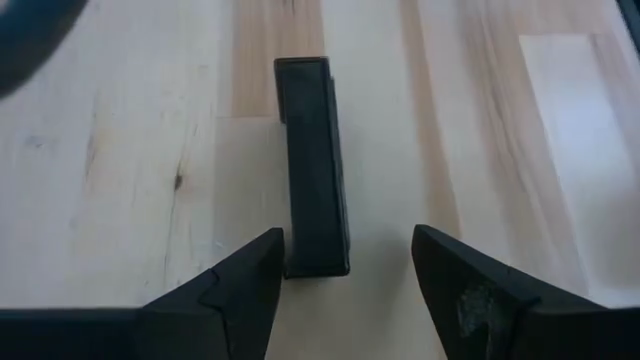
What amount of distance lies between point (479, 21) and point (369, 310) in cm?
13.3

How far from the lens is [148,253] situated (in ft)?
0.355

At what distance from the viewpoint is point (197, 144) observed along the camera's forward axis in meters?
0.120

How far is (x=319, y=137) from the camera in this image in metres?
0.104

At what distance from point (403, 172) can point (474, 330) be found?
6.2cm

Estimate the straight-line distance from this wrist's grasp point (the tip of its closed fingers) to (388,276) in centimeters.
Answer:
1.8

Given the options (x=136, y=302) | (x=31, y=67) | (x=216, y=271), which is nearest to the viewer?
(x=216, y=271)

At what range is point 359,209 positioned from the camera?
0.117m

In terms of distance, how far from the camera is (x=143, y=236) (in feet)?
0.359

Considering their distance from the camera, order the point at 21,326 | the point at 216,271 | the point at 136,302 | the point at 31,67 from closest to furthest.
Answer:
the point at 21,326, the point at 216,271, the point at 136,302, the point at 31,67

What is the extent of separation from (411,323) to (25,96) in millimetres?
163

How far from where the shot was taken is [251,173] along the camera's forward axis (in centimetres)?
11.8

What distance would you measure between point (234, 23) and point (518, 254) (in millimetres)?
144

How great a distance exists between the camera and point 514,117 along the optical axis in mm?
132

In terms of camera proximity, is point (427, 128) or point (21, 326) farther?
point (427, 128)

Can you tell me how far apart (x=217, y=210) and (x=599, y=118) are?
15.9 cm

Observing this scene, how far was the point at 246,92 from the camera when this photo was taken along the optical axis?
127 millimetres

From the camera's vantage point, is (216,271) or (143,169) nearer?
(216,271)

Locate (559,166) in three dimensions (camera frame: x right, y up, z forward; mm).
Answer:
(94, 7, 127)

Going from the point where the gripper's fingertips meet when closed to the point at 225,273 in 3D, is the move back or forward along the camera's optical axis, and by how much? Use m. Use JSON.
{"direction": "back", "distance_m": 0.039}

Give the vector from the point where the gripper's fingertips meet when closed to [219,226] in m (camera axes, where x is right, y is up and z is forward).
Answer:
(-0.046, 0.004, 0.003)

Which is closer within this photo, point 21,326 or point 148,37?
point 21,326

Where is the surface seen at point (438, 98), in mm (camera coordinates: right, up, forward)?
(48, 35, 132)

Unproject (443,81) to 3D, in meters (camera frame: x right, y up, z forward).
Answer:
(0.051, 0.042, 0.134)

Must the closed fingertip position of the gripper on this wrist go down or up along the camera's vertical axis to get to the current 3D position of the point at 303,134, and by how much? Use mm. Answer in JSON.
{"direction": "up", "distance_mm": 35}

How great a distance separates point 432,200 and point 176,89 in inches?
4.21

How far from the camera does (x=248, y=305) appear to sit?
70mm
